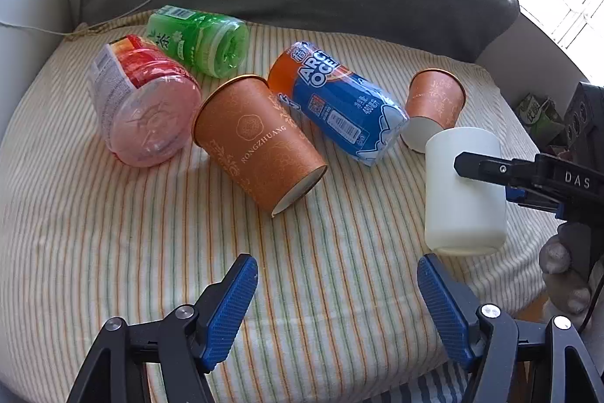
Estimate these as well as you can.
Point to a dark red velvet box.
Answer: There isn't a dark red velvet box in this view.
Say the depth of the green bottle. Reply in plain English.
Answer: I'd say 0.20 m.
Where in the image can you see a red bottle?
Answer: (x=142, y=102)
